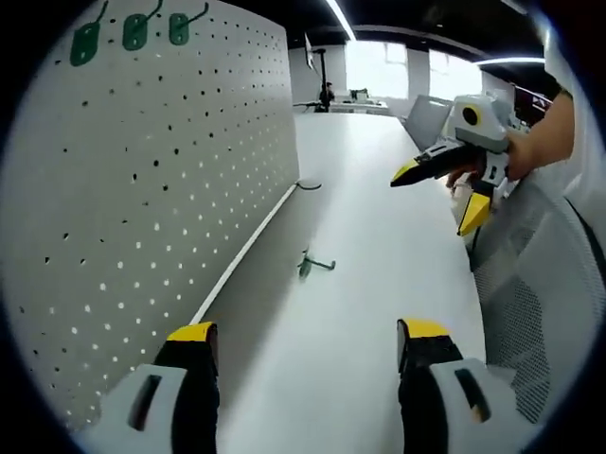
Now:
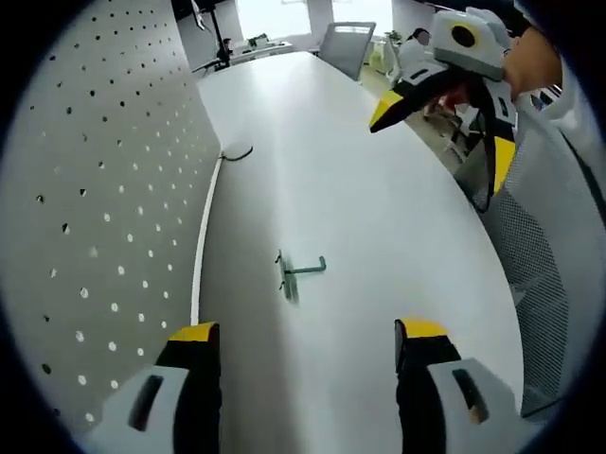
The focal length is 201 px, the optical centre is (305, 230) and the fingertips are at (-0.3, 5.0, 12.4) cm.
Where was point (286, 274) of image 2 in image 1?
[305, 260]
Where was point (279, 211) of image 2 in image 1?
[321, 228]
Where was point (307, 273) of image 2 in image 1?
[319, 267]
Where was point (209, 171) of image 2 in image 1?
[282, 190]
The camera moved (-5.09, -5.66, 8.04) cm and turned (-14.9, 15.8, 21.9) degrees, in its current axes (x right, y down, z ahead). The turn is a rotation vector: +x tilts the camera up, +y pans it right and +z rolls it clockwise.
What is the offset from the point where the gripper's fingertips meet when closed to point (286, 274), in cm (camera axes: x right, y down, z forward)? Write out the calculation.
Same point in image 1: (305, 260)
Lens distortion: small
Corrected for the turn = (305, 260) rotated by (14.9, -15.8, -21.9) degrees = (251, 217)
Shift in y = 217 − 274 = -57 px
Pixels from centre = 217 − 230 = -13 px
Depth = (focal length × move down − pixels from centre × move ahead) ÷ shift = (201 × (-5.66) − (-13) × 8.04) ÷ (-57) = (-1137.66 − (-104.52)) ÷ (-57) = -1033.14 ÷ (-57) = 18.1 cm
Right of the camera = (x − centre x) × depth ÷ focal length = (286 − 305) × 18.1 ÷ 201 = -1.7 cm
Down from the camera = (y − centre y) × depth ÷ focal length = (274 − 230) × 18.1 ÷ 201 = 4.0 cm
Offset = (right, down, depth) − fingertips = (-1.7, 4.0, 18.1) − (-0.3, 5.0, 12.4) = (-1.4, -1.0, 5.7) cm
Between the fingers? no
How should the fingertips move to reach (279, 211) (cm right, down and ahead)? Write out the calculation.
Same point in image 1: (321, 228)
Lens distortion: small
Corrected for the turn = (321, 228) rotated by (14.9, -15.8, -21.9) degrees = (253, 180)
Shift in y = 180 − 211 = -31 px
Pixels from centre = 180 − 230 = -50 px
Depth = (focal length × move down − pixels from centre × move ahead) ÷ shift = (201 × (-5.66) − (-50) × 8.04) ÷ (-31) = (-1137.66 − (-402)) ÷ (-31) = -735.66 ÷ (-31) = 23.7 cm
Right of the camera = (x − centre x) × depth ÷ focal length = (279 − 305) × 23.7 ÷ 201 = -3.1 cm
Down from the camera = (y − centre y) × depth ÷ focal length = (211 − 230) × 23.7 ÷ 201 = -2.2 cm
Offset = (right, down, depth) − fingertips = (-3.1, -2.2, 23.7) − (-0.3, 5.0, 12.4) = (-2.8, -7.2, 11.3) cm
Between the fingers? no
